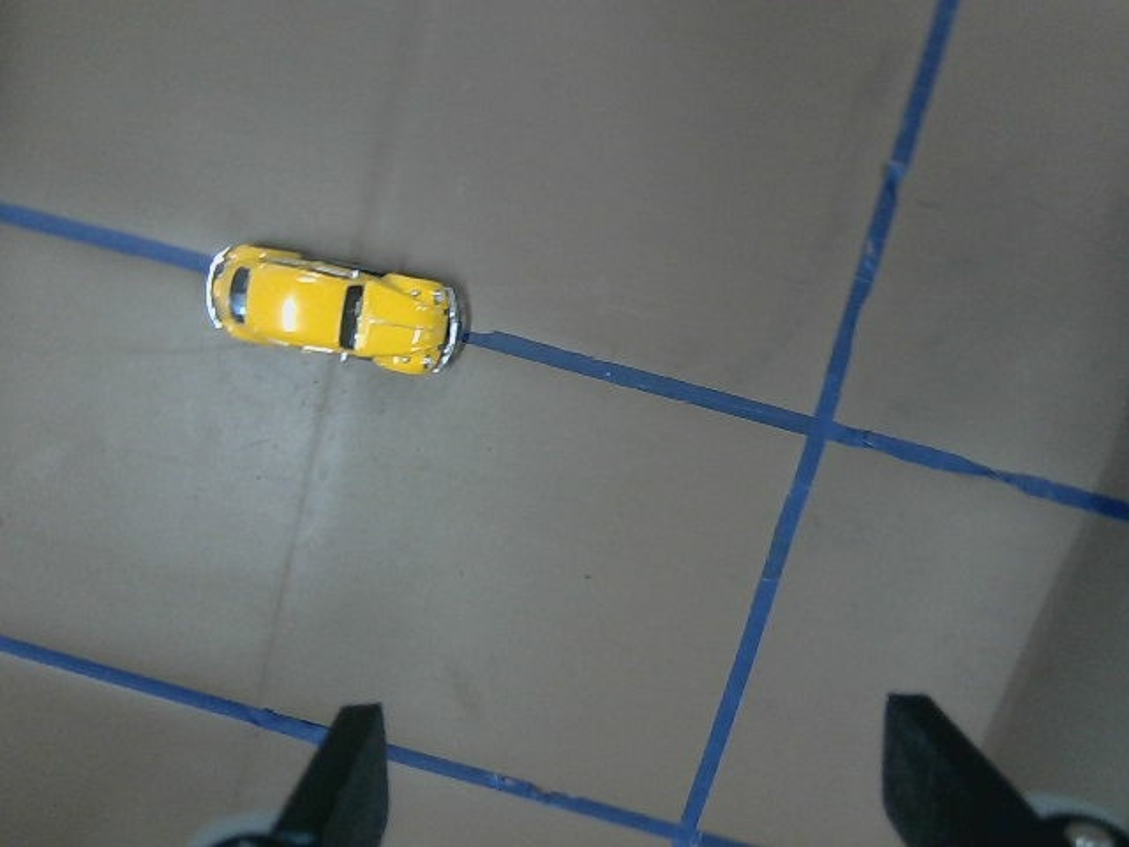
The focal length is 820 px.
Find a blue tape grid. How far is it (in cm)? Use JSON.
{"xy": [817, 427], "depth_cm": 42.3}
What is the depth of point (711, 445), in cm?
42.7
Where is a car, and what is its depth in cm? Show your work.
Pixel: (269, 295)
Endpoints: (205, 283), (459, 335)
Size in pixels = √((459 - 205)² + (335 - 283)²) = 259 px
Actual size ≈ 12.9 cm
Distance = focal length × actual size / size in pixels = 820 × 12.9 / 259 = 40.8 cm
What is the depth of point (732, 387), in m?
0.422
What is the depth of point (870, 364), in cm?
41.7
